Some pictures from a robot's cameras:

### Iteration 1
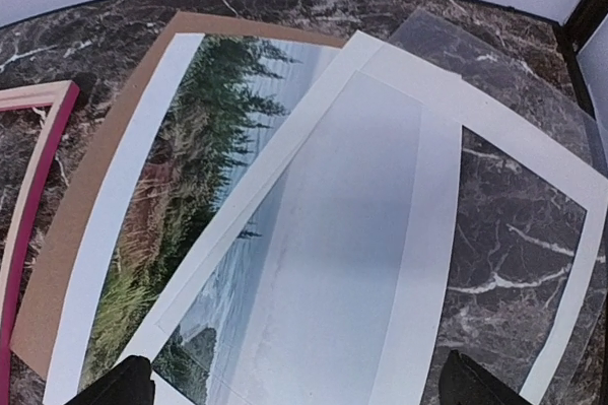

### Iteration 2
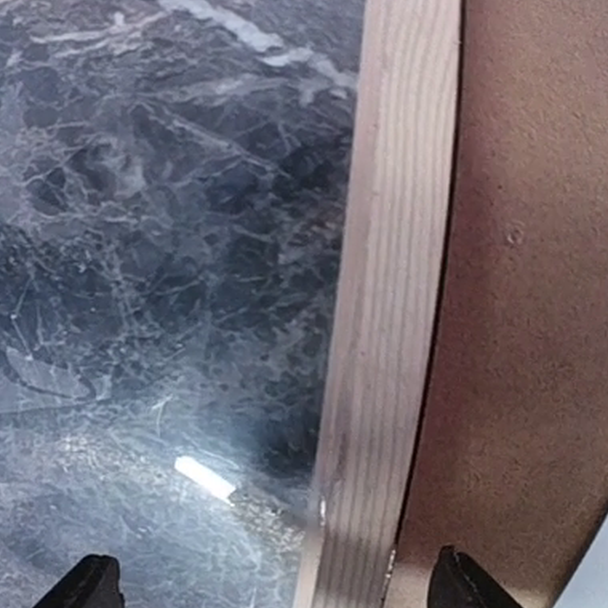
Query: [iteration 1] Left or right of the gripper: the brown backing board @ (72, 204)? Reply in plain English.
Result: left
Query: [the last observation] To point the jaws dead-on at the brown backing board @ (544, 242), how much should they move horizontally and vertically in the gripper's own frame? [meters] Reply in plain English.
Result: You'd go 0.056 m right and 0.055 m up.
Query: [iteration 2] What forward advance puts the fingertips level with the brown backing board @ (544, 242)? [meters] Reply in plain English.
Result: 0.037 m along the approach axis.
